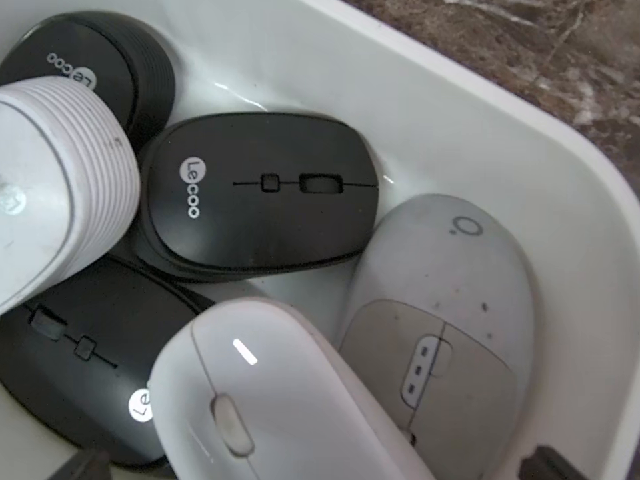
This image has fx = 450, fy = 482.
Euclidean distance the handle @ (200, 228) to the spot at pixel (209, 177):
not found
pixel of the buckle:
no buckle in view
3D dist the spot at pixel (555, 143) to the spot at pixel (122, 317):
0.148 meters
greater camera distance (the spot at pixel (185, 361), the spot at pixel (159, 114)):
the spot at pixel (159, 114)
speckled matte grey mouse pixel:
(441, 305)
